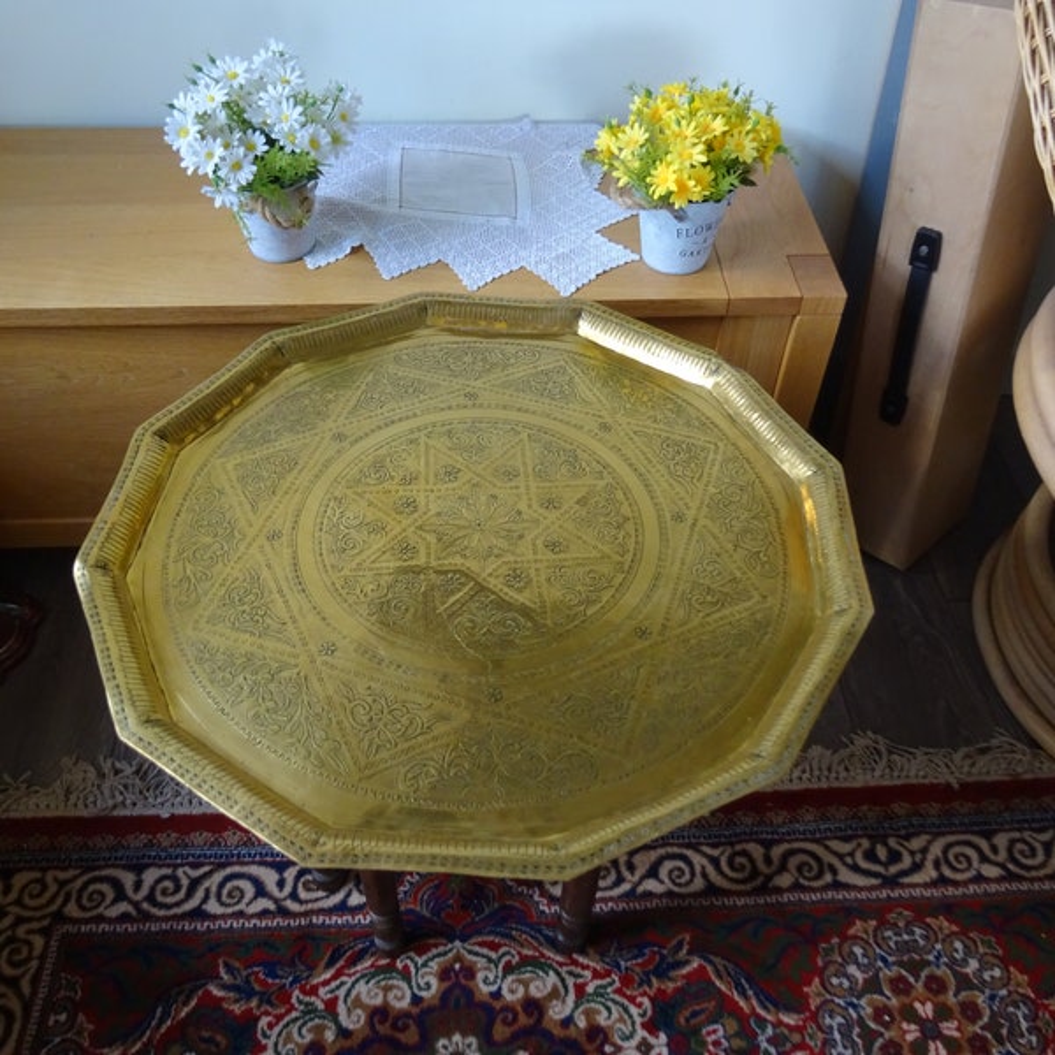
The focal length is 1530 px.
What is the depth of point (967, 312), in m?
1.452
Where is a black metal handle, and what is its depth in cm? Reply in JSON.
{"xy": [909, 324], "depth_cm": 149.7}
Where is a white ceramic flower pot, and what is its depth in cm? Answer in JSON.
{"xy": [681, 236], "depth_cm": 137.8}
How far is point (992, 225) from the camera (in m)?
1.394
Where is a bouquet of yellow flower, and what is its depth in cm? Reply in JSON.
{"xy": [686, 145], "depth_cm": 129.9}
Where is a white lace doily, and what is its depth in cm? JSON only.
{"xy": [472, 203], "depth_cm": 149.4}
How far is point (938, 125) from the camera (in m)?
1.387
